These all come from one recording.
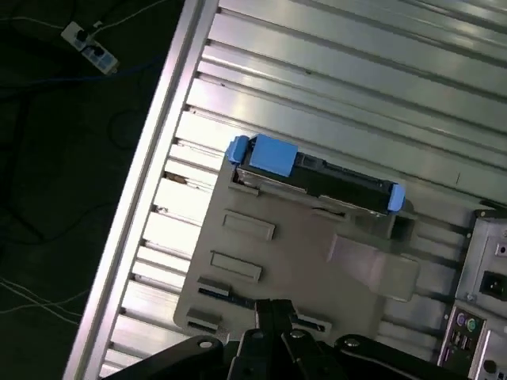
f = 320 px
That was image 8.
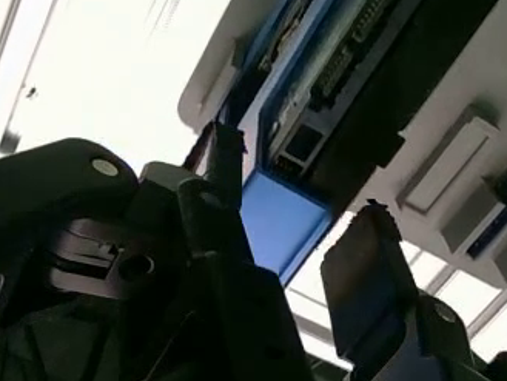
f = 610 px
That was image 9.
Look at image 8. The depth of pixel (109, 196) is 46.7 inches.
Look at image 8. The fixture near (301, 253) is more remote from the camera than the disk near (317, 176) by 5.7 inches.
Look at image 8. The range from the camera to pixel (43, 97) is 46.7 inches.
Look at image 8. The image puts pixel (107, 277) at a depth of 13.8 inches.
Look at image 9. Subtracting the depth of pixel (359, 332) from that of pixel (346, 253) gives 0.9 inches.
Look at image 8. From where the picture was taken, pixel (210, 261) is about 13.1 inches away.
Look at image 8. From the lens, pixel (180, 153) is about 14.0 inches away.
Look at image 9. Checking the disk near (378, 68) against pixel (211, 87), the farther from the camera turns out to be pixel (211, 87).
